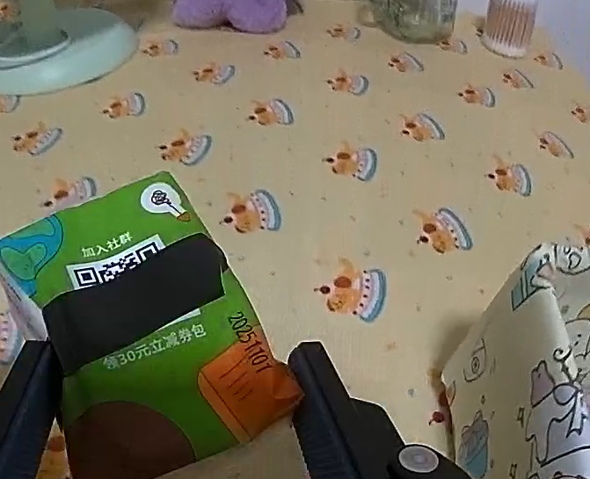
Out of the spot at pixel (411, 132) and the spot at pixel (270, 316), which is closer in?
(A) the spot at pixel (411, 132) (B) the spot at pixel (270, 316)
(B) the spot at pixel (270, 316)
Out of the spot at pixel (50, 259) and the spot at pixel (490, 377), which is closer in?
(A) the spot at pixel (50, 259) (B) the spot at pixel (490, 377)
(A) the spot at pixel (50, 259)
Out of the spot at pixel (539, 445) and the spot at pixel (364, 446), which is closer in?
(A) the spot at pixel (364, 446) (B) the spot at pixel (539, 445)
(A) the spot at pixel (364, 446)
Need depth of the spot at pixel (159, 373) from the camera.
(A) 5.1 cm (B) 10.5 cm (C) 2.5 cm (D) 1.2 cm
(B) 10.5 cm
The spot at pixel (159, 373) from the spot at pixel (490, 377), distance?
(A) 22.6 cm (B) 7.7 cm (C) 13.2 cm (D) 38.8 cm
(C) 13.2 cm
